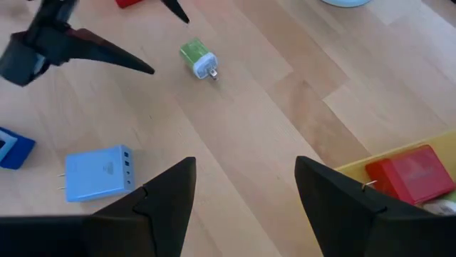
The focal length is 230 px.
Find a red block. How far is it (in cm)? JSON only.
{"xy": [410, 175], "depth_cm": 21.2}
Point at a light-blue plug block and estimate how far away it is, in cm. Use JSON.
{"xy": [100, 171], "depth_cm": 22.0}
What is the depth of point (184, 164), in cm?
9.6
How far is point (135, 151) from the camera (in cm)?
25.2
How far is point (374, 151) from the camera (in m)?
0.250
